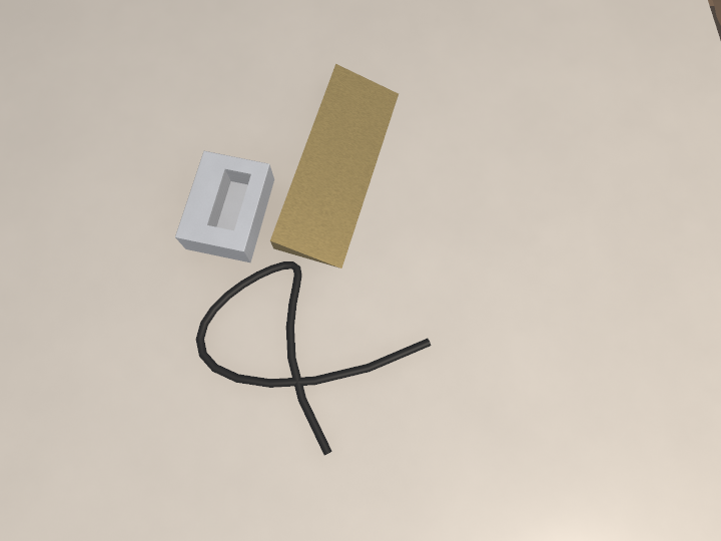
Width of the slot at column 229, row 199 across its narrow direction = 1.9 centimeters
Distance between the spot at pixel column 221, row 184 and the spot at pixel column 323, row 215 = 7.4 centimeters
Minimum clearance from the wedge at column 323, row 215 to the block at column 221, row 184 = 1.3 centimeters
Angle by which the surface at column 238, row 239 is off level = 0 degrees
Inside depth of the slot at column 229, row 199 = 1.9 centimeters
